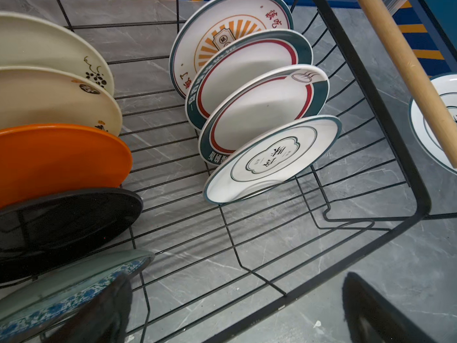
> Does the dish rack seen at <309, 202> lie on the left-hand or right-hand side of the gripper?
That's right.
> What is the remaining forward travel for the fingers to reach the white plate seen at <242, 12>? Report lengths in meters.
I'd say 0.235 meters.
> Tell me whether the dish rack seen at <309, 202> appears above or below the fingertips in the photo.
In the photo, the dish rack seen at <309, 202> is above the fingertips.
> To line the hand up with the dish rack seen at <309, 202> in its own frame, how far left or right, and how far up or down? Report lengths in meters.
In the gripper frame, pointing the fingers straight at the dish rack seen at <309, 202> calls for a shift of 0.126 meters to the right and 0.136 meters down.
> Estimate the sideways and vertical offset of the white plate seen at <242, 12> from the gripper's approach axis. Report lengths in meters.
The sideways and vertical offset from the gripper's axis to the white plate seen at <242, 12> is 0.009 meters to the right and 0.119 meters up.
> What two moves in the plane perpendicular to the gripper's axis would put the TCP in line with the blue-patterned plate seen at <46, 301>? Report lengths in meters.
In the gripper's own frame, pointing the fingers straight at the blue-patterned plate seen at <46, 301> calls for a shift of 0.151 meters to the left and 0.082 meters down.
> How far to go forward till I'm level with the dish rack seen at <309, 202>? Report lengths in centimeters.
24.0 centimeters.
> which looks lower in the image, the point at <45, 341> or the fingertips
In the image, the point at <45, 341> appears lower than the fingertips.
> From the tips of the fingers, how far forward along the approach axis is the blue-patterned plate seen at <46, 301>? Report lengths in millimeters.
Estimated 49 millimeters.
